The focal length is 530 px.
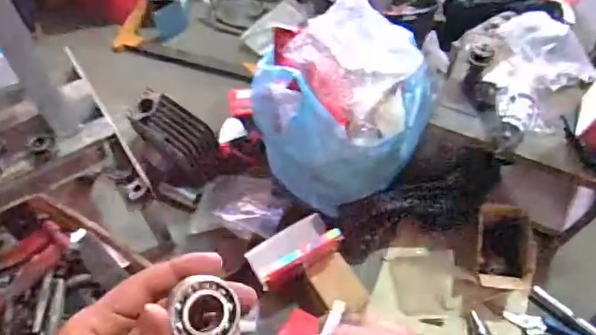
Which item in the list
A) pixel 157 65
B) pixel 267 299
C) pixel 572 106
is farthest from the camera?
pixel 157 65

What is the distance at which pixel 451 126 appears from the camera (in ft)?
2.45

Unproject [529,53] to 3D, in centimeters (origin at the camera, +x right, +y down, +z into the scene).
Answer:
(35.5, -17.2, 79.8)

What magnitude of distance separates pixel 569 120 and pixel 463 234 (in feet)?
0.73

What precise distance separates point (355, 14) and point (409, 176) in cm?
25.9

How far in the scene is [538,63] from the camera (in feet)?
2.57

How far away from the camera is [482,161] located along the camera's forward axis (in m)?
0.74

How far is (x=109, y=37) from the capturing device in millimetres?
1171

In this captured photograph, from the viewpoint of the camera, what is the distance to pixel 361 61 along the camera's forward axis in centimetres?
67.0

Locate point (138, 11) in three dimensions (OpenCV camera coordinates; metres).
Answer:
(-0.333, -0.326, 1.167)

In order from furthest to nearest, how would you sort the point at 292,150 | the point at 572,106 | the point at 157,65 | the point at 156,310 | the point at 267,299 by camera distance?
the point at 157,65, the point at 267,299, the point at 572,106, the point at 292,150, the point at 156,310

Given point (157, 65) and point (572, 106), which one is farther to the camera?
point (157, 65)

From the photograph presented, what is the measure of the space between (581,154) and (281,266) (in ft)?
1.43

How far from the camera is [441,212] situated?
0.79 meters

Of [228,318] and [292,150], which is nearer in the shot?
[228,318]

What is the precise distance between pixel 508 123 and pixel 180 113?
51.4 centimetres

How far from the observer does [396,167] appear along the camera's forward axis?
77.5cm

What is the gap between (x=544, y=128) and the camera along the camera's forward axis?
2.366 feet

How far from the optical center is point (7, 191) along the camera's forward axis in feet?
2.40

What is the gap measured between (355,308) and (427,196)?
0.658 feet

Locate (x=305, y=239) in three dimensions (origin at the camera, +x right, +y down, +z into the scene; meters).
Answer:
(0.012, 0.106, 0.760)

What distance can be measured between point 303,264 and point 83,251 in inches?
13.84
